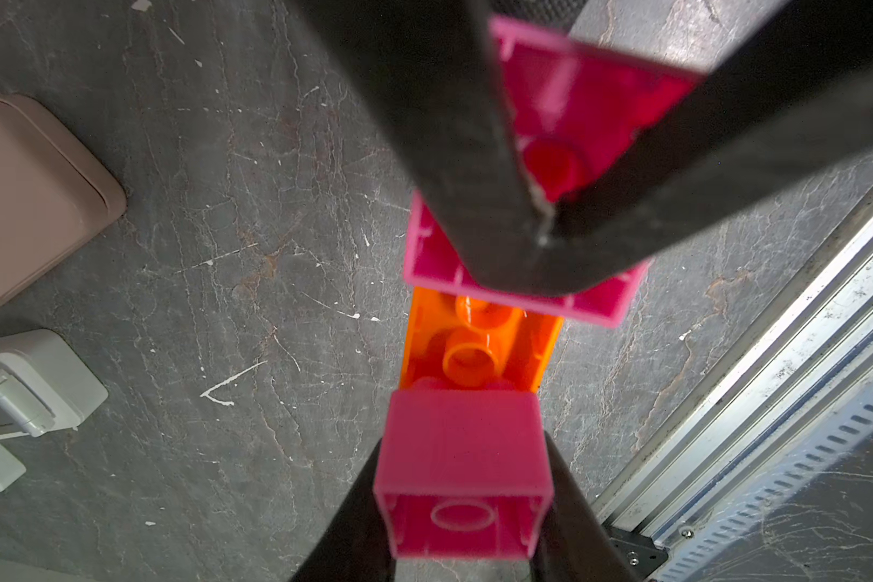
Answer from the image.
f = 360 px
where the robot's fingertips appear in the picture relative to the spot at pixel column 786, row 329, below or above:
Below.
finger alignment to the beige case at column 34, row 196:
Left 209 mm; up 31 mm.
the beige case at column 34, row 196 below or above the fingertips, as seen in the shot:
Above.
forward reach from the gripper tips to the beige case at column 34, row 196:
107 mm.
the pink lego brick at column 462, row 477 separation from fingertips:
36 mm.
